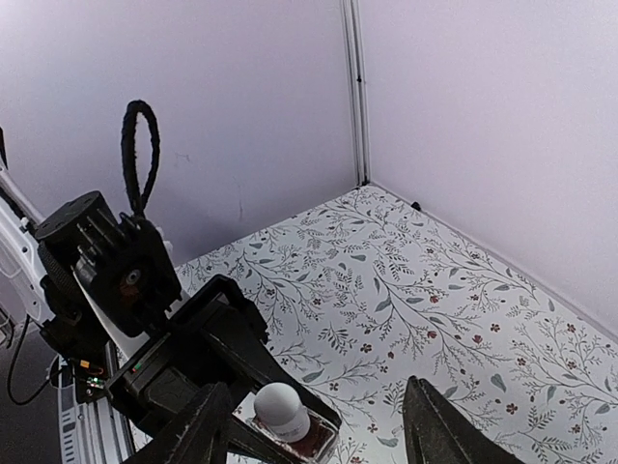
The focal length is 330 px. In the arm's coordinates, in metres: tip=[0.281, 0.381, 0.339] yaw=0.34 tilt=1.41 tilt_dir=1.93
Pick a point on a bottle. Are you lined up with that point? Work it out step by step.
Bottle: at (282, 416)
Where the gripper would land if lowered straight down: (327, 438)
Offset right in the picture ~ -0.012 m
Offset up in the picture ~ -0.003 m
Picture right, in the arm's axes = (cos(yaw), sin(yaw)) = (cos(0.34), sin(0.34)) = (0.943, 0.333)
Picture up, in the arm's axes = (-sin(yaw), cos(yaw)) = (-0.333, 0.943)
Move = offset right * picture right + offset up * picture up = -0.012 * (0.943, 0.333) + (-0.003) * (-0.333, 0.943) = (-0.010, -0.007) m
Target = tip + move = (0.281, 0.381) + (-0.010, -0.007) = (0.271, 0.374) m
Length of the move = sqrt((-0.010)**2 + (-0.007)**2) = 0.012 m
Lined up (within 0.02 m)? 0.012 < 0.02, so yes
